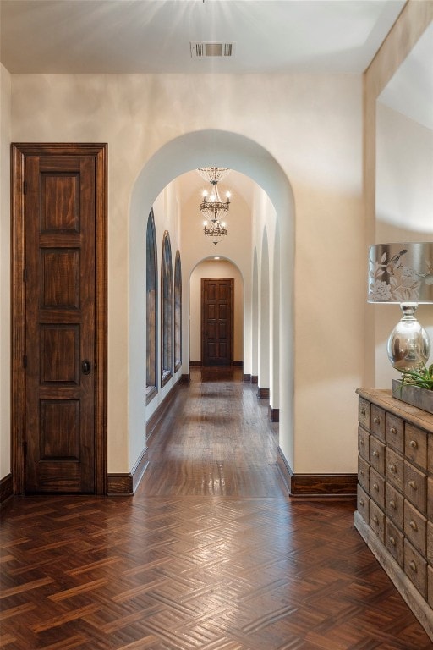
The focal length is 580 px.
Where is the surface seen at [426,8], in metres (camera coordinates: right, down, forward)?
(1.25, -1.88, 3.43)

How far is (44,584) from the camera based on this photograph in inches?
133

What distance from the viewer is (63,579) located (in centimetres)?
345

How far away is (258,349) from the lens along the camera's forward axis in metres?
12.7

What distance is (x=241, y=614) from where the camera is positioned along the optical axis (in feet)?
9.96

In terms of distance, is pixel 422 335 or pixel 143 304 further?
pixel 143 304

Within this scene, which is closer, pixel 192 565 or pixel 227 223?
pixel 192 565

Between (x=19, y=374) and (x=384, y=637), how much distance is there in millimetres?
3526

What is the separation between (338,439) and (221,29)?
11.1 feet

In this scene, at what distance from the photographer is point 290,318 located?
5.25m

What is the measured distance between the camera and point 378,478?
3.70m

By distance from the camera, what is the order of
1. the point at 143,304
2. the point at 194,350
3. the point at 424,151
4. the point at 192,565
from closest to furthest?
the point at 192,565 < the point at 424,151 < the point at 143,304 < the point at 194,350

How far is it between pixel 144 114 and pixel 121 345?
2.01 metres

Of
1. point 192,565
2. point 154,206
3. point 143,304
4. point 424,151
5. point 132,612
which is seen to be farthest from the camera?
point 154,206

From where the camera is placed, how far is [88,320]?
503 centimetres

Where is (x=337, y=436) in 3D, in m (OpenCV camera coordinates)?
(1.05, 0.97, 5.02)

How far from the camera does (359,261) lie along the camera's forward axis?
5.01 metres

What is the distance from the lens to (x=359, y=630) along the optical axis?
2.89 m

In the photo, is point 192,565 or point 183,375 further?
point 183,375

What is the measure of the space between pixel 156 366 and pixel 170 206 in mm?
3774

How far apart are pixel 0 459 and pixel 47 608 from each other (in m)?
1.91

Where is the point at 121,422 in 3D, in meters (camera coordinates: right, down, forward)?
(-0.83, 0.85, 5.02)

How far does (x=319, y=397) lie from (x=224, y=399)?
21.8 ft
